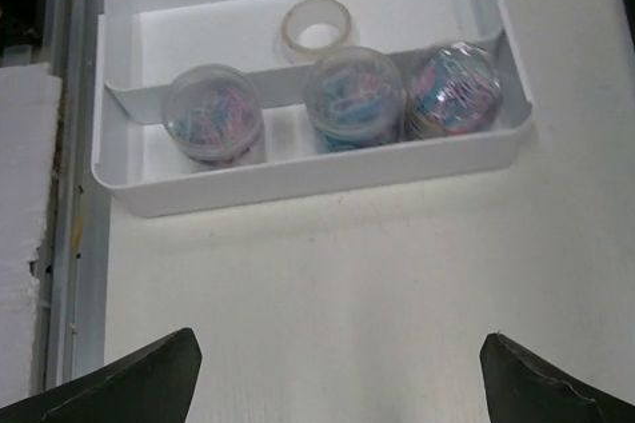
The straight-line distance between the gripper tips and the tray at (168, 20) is 35.6 centimetres.
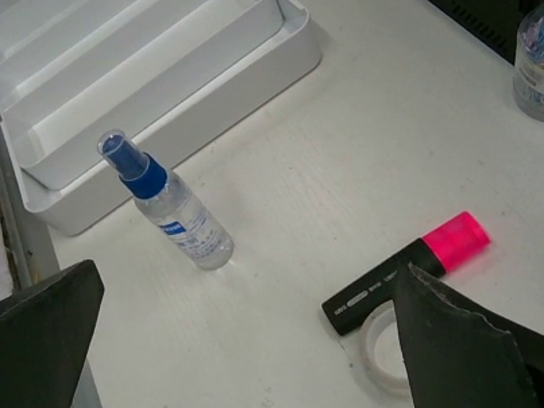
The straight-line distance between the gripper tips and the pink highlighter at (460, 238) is 19.8 centimetres.
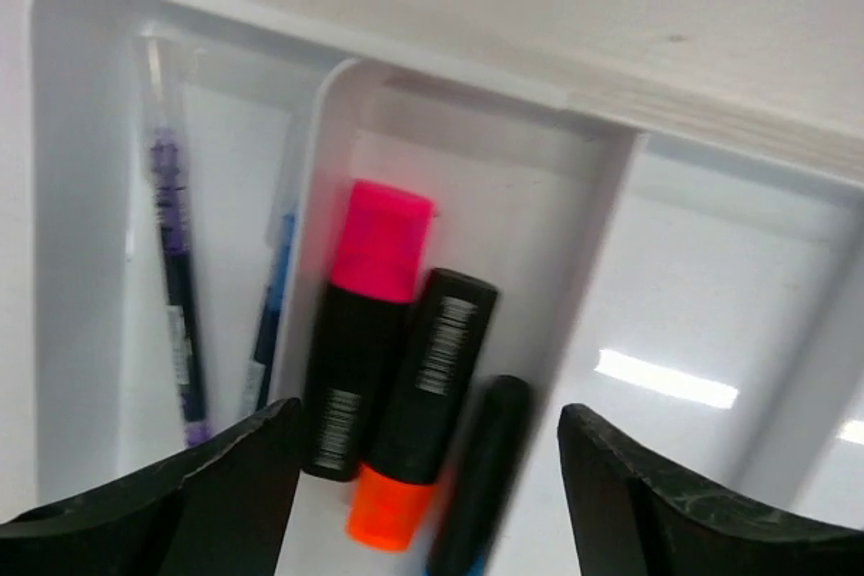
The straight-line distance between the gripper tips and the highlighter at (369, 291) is 4.8 centimetres.
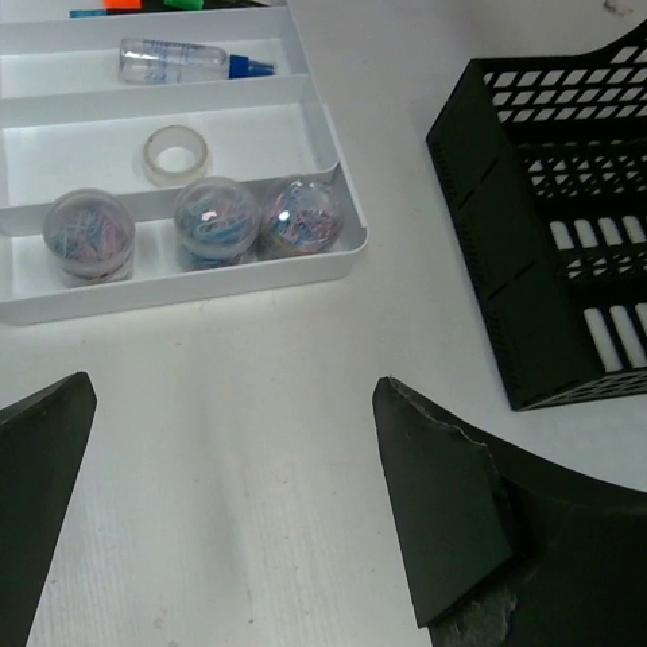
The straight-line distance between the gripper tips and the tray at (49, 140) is 36.2 centimetres.
